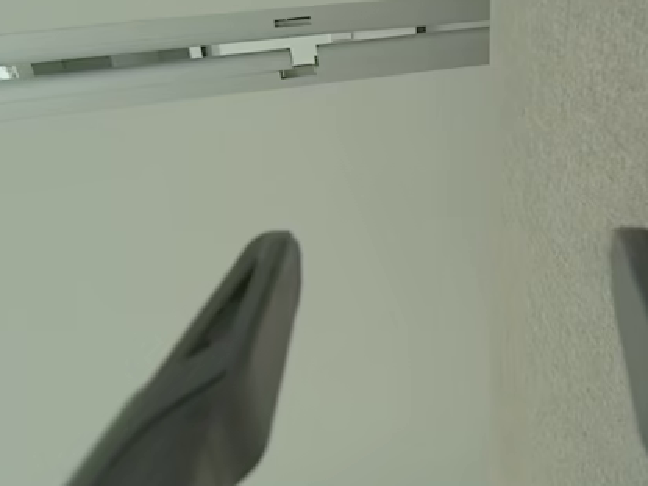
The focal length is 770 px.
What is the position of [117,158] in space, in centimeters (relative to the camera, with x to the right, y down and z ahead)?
(-20.9, -8.8, 82.7)

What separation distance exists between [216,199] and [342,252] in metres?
0.161

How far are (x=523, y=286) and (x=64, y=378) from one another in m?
0.723

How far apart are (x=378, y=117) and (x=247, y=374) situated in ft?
2.466

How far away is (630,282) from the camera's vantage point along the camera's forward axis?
94 millimetres

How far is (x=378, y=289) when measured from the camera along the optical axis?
3.139ft

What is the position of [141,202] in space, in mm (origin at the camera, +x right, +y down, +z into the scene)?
(-192, -44, 859)

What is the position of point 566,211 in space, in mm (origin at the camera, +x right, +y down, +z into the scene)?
(98, -12, 303)

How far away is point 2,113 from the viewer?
0.788 meters

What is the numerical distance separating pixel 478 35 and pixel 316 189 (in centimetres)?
24.6

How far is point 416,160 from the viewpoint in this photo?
857mm

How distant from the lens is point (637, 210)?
23.1 centimetres

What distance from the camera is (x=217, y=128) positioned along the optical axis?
2.681ft

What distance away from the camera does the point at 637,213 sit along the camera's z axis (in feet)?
0.759

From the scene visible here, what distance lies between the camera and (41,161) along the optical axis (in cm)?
82.0

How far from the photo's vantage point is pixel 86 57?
778mm
